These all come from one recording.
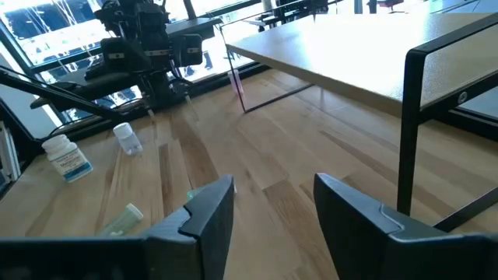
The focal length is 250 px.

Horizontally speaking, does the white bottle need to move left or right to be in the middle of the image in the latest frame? right
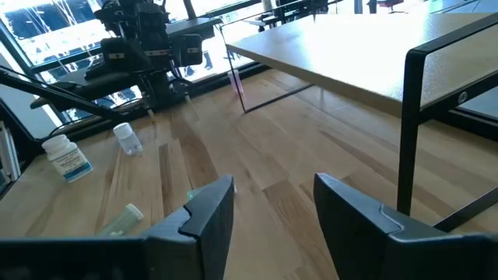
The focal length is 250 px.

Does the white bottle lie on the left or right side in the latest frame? left
